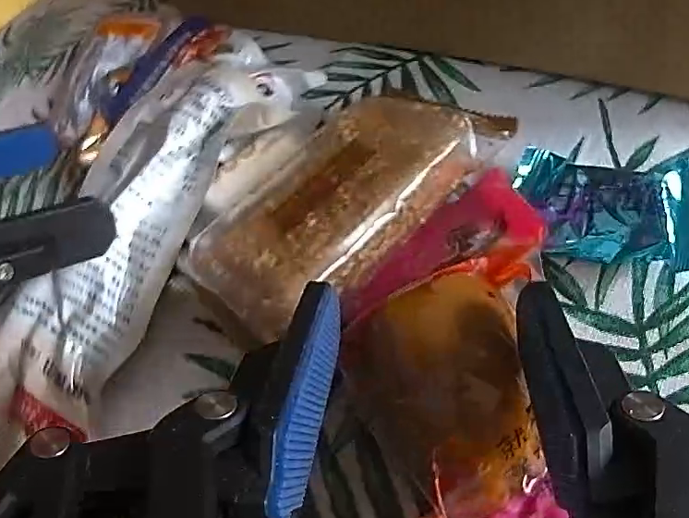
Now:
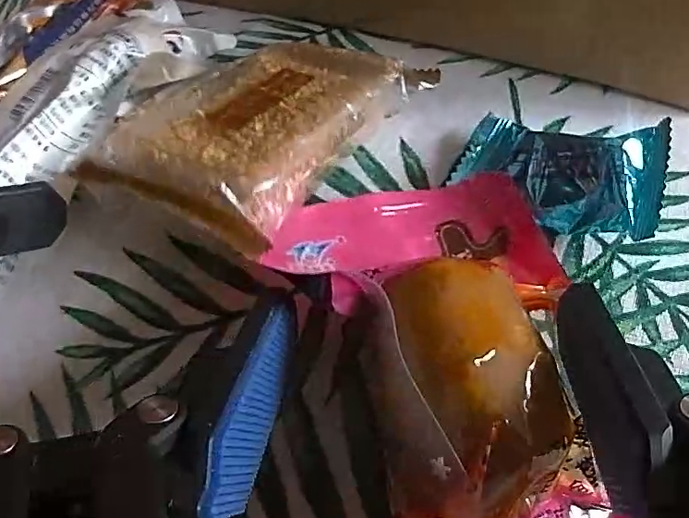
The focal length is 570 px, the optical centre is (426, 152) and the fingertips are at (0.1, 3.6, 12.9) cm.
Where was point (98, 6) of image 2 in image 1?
[176, 53]
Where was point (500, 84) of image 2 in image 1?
[590, 106]
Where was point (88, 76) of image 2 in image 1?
[183, 130]
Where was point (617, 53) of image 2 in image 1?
out of view
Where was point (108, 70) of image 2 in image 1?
[202, 123]
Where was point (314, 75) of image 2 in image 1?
[380, 146]
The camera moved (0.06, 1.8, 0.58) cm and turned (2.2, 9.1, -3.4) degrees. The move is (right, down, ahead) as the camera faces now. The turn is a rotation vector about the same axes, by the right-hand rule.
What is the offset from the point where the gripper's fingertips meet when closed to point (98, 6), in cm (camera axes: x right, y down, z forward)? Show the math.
Same point in image 1: (176, 53)
Lens distortion: too large to triangulate
Depth ~ 21.6 cm
Right of the camera ~ -14.5 cm
Down from the camera ~ -6.5 cm
From the fingertips = (right, down, depth) - fingertips = (-14.5, -6.5, 21.6) - (0.1, 3.6, 12.9) = (-14.6, -10.1, 8.7) cm
Would closing now pinch that exact spot? no
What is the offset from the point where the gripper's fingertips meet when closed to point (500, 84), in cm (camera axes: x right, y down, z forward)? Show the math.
Same point in image 1: (590, 106)
Lens distortion: small
With the camera's turn undone = (590, 106) rotated by (-2.2, -9.1, 3.4) degrees = (497, 136)
Parallax in y = 136 - 84 = 52 px
Pixels from centre = 136 - 152 = -16 px
Depth = (focal length * move down - pixels from centre * move ahead) / parallax = (570 * 1.8 - (-16) * 0.58) / 52 = (1026 - (-9.28)) / 52 = 1035.28 / 52 = 19.9 cm
Right of the camera = (x - centre x) * depth / focal length = (500 - 426) * 19.9 / 570 = 2.6 cm
Down from the camera = (y - centre y) * depth / focal length = (84 - 152) * 19.9 / 570 = -2.4 cm
From the fingertips = (right, down, depth) - fingertips = (2.6, -2.4, 19.9) - (0.1, 3.6, 12.9) = (2.5, -6.0, 7.0) cm
Would closing now pinch that exact spot? no
